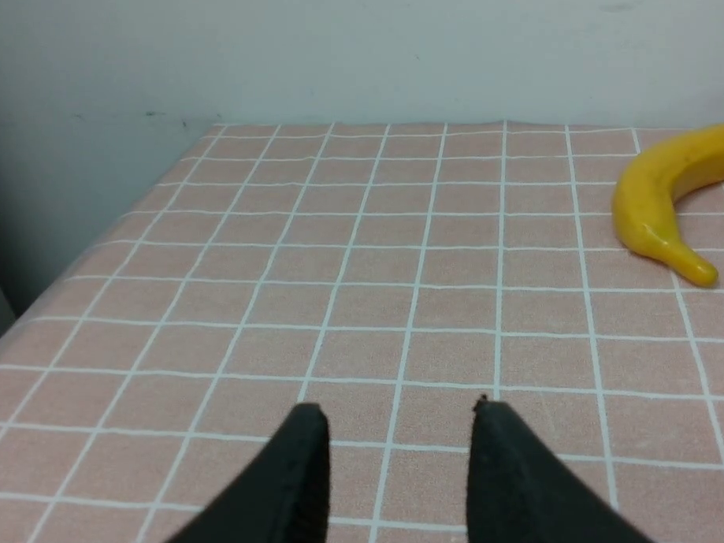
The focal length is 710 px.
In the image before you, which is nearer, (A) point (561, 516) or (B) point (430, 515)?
(A) point (561, 516)

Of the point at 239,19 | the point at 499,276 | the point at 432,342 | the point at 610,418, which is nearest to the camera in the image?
the point at 610,418

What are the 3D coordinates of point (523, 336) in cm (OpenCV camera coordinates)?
(8.4, 3.4, 36.8)

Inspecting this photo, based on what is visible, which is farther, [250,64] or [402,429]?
[250,64]

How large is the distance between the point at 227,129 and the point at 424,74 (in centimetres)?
17.4

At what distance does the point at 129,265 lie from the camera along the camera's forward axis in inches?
17.85

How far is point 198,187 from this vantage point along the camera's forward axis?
0.53 m

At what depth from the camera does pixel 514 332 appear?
37.1 cm

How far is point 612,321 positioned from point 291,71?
0.34m

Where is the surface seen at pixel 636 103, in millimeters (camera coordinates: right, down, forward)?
(212, -130, 547)

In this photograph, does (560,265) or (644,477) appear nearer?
(644,477)

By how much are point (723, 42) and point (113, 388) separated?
18.40 inches

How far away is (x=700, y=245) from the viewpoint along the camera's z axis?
16.48 inches

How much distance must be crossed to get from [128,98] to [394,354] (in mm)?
400

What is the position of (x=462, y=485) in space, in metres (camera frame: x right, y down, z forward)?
(0.042, 0.090, 0.296)

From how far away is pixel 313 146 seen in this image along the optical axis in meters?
0.57

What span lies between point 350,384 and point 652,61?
35.2cm

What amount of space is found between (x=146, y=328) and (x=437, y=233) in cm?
18.5

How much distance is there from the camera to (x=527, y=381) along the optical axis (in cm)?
34.2

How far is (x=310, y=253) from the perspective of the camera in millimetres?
449

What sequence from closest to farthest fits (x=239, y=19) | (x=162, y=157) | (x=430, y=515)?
(x=430, y=515)
(x=239, y=19)
(x=162, y=157)

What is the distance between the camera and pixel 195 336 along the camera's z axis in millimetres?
392

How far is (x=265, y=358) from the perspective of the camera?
37.1 cm
